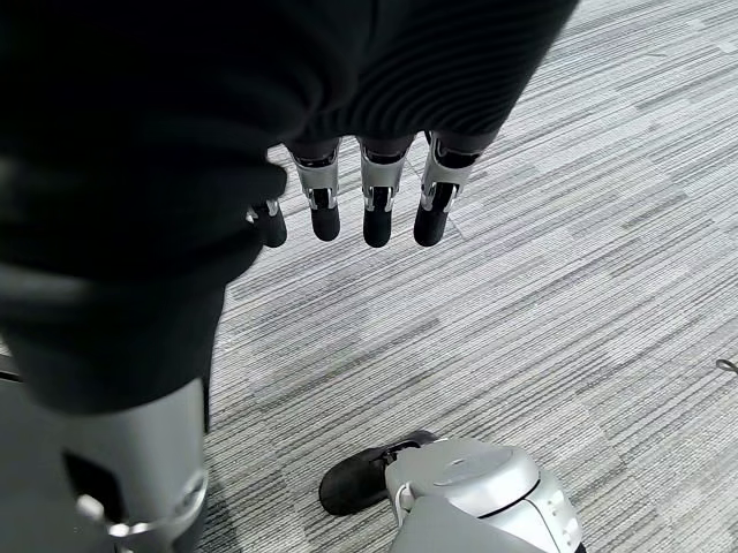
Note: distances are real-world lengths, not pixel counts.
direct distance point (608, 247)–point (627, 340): 169 mm
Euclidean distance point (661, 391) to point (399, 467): 481 mm
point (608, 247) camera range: 642 mm
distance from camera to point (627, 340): 579 mm
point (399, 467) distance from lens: 326 mm
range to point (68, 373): 41 mm
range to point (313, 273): 626 mm
